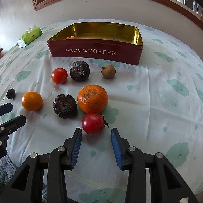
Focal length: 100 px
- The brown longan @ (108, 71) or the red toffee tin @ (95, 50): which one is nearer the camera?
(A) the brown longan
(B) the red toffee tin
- (A)
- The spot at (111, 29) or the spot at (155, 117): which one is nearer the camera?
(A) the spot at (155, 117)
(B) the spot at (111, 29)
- (A)
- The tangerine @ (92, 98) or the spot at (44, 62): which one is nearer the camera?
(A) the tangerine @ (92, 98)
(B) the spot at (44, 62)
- (A)
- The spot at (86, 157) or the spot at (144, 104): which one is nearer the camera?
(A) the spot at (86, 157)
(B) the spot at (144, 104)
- (A)
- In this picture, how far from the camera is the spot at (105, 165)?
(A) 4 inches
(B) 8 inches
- (A)
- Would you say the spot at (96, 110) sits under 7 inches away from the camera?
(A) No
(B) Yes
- (B)
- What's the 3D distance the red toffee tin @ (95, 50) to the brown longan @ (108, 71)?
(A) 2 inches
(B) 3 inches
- (B)
